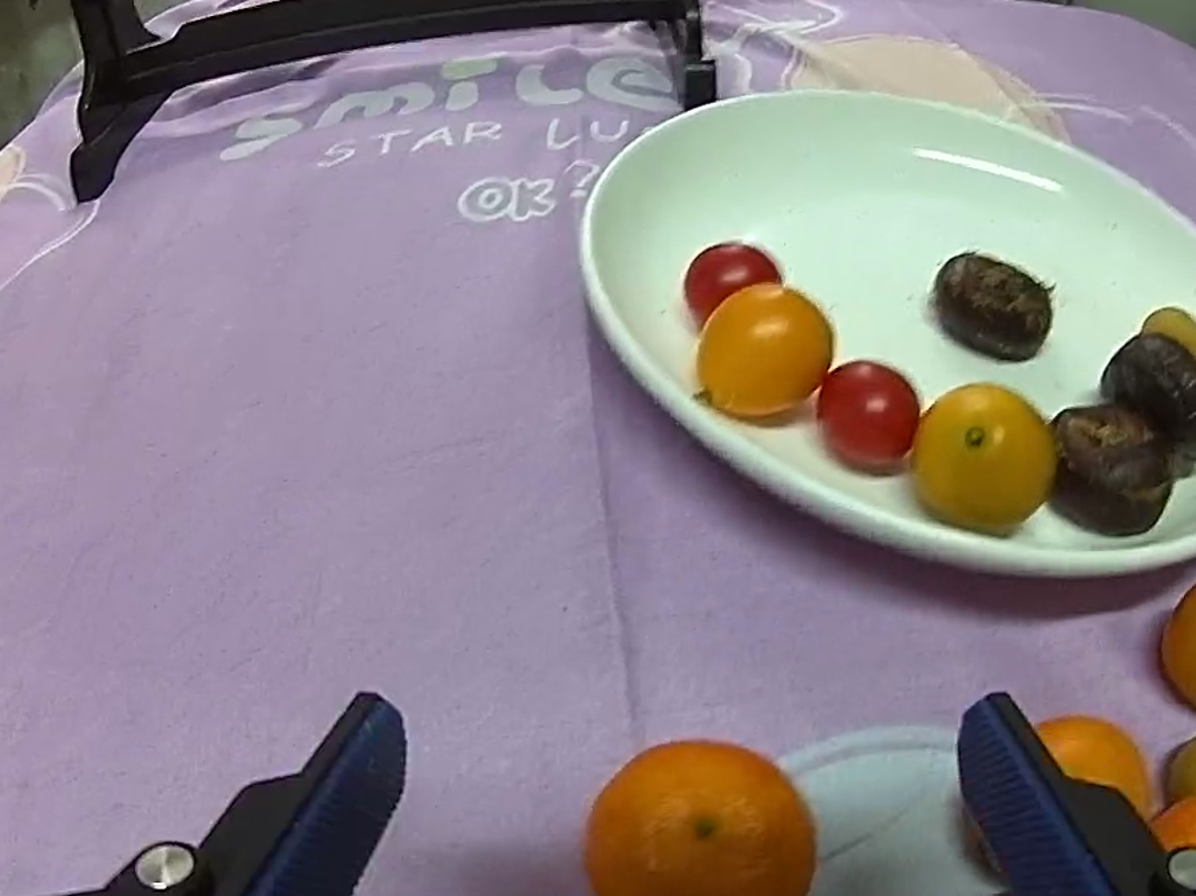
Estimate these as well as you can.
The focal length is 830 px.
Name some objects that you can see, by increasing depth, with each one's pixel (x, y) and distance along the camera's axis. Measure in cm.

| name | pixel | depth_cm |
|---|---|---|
| orange fruit | [1089, 749] | 14.6 |
| orange fruit | [983, 458] | 18.5 |
| red cherry tomato | [868, 415] | 21.0 |
| orange fruit | [765, 349] | 21.8 |
| red cherry tomato | [720, 272] | 24.7 |

